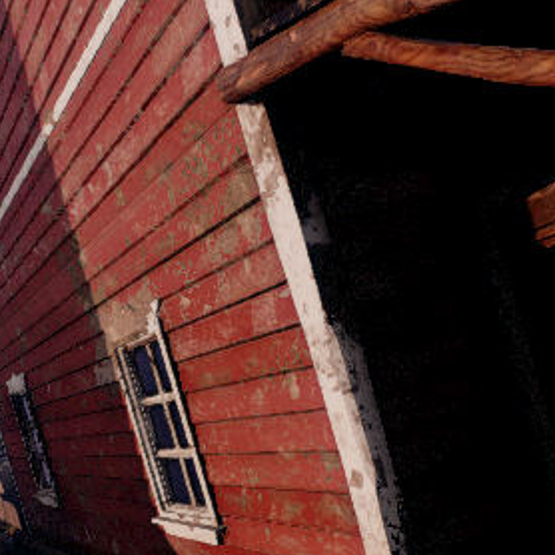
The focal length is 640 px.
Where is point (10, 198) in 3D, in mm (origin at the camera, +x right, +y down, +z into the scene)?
(-2714, -773, 6310)

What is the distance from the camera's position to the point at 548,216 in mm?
3184

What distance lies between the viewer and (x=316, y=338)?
119 inches

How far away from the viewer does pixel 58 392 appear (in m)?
6.40

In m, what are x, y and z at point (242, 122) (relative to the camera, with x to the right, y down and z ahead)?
(-0.20, -0.70, 3.19)

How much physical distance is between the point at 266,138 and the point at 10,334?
18.2 ft

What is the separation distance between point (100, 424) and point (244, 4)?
3.83 meters

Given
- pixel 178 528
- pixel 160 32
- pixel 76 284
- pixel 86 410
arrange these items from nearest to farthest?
pixel 160 32
pixel 178 528
pixel 76 284
pixel 86 410

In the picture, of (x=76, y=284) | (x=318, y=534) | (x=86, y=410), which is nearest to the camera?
(x=318, y=534)

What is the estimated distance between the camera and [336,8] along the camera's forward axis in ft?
8.11

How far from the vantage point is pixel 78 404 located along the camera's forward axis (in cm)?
597

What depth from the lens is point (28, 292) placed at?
258 inches

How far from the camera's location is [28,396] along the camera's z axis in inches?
289

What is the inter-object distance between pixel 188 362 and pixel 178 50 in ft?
5.93

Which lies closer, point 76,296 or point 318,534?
point 318,534

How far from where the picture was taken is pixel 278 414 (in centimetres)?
340

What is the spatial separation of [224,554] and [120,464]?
163cm

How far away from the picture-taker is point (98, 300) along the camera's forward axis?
198 inches

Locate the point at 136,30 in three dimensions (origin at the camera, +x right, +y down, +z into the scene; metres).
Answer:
(-0.84, -1.38, 3.85)

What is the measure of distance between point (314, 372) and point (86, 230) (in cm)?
265

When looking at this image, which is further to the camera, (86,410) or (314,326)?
(86,410)

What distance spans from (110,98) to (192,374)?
1.85 meters

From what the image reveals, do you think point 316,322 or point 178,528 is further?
point 178,528
